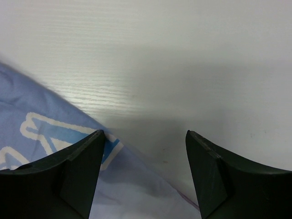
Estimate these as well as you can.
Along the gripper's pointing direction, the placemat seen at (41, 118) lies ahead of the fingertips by 0.3 in.
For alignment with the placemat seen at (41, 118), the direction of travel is left.
